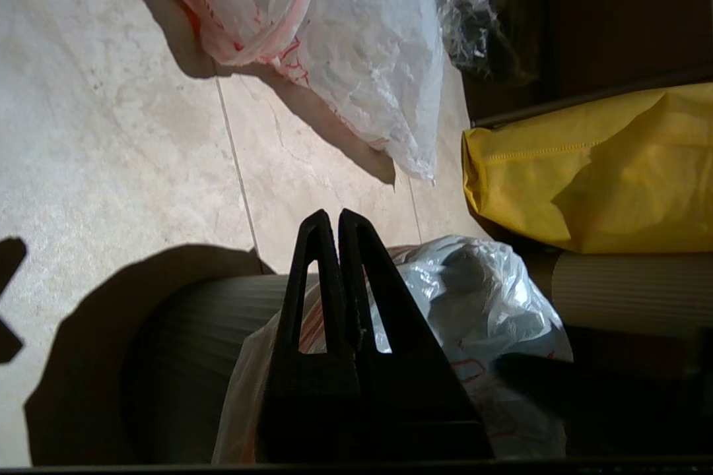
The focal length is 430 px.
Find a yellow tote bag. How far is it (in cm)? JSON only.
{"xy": [591, 175], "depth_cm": 59.4}
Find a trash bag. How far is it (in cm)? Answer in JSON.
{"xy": [356, 50], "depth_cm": 38.7}
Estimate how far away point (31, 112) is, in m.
0.321
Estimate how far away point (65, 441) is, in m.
0.345
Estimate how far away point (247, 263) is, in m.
0.456
